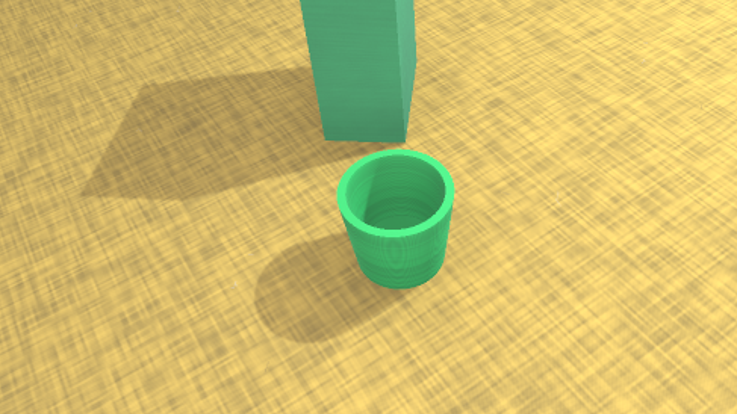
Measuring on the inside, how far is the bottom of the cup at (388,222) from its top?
4 centimetres
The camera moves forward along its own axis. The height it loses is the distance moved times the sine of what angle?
49°
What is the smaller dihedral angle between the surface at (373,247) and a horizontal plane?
84°
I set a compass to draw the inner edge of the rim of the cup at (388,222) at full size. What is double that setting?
4 centimetres
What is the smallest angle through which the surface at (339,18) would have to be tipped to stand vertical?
0°
